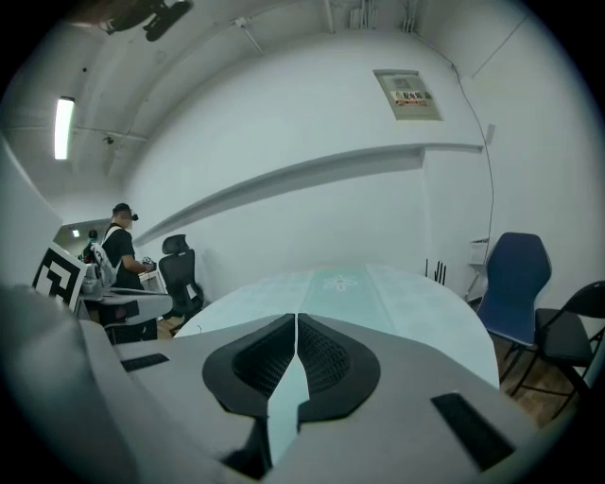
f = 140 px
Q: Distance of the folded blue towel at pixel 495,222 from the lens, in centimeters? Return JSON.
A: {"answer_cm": null}
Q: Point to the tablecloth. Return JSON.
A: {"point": [379, 293]}
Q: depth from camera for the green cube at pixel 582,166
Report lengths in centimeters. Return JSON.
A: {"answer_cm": null}
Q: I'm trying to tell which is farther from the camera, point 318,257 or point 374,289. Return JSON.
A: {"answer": "point 318,257"}
